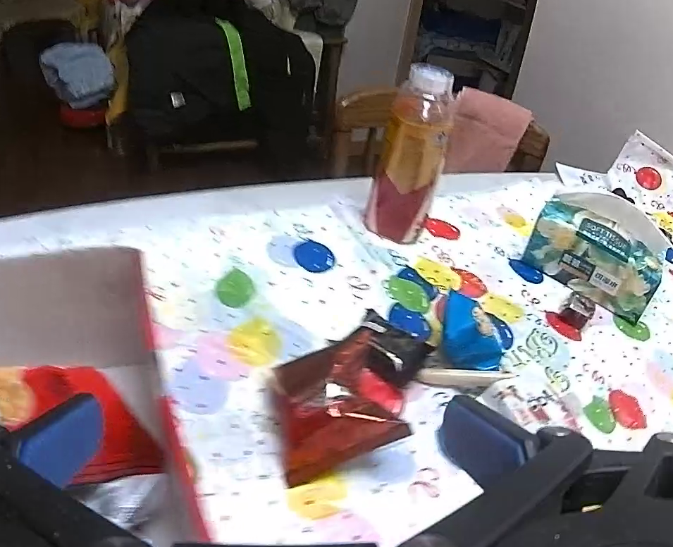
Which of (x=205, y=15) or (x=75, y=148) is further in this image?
(x=75, y=148)

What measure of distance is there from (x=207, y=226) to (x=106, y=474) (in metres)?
0.317

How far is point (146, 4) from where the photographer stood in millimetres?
2118

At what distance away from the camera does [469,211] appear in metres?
0.655

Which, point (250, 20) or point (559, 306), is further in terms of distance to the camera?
point (250, 20)

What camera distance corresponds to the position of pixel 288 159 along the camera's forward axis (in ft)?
6.675

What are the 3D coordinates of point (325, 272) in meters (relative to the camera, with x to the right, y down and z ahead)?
(-0.010, -0.001, 0.508)

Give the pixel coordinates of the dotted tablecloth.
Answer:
(259, 247)

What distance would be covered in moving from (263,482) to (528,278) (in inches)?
14.69

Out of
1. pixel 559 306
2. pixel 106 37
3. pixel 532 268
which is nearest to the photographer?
pixel 559 306

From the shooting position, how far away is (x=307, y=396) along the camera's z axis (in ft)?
1.076

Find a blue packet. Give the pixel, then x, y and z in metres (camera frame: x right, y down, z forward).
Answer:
(471, 335), at (0.107, 0.048, 0.407)

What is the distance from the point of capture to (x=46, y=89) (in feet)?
8.617

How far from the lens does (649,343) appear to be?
50.7 cm

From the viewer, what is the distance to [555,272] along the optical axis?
0.561 m

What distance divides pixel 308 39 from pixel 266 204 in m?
1.567

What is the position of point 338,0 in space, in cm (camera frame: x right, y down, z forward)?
(3.2, -109.7, 192.2)

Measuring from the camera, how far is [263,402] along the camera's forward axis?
37.4 cm

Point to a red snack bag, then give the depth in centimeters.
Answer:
[125,432], 28.7 centimeters

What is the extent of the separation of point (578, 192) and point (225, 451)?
44.3 centimetres

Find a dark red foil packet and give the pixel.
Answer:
[335, 408]
